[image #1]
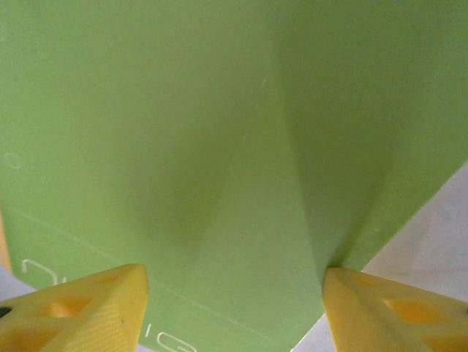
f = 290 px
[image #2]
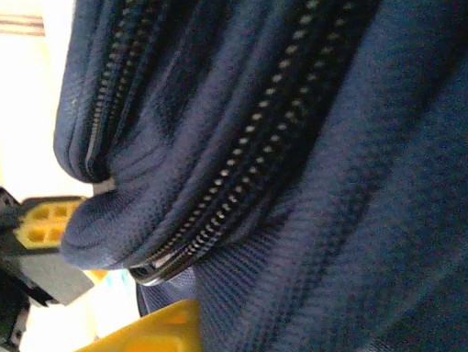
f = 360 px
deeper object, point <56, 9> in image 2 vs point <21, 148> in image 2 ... point <21, 148> in image 2
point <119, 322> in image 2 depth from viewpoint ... 60 centimeters
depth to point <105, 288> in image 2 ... 64 centimeters
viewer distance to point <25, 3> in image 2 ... 69 centimeters
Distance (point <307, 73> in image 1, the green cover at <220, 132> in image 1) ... 3 centimeters
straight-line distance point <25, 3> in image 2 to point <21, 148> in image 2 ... 29 centimeters
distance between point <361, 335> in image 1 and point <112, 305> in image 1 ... 6 centimeters
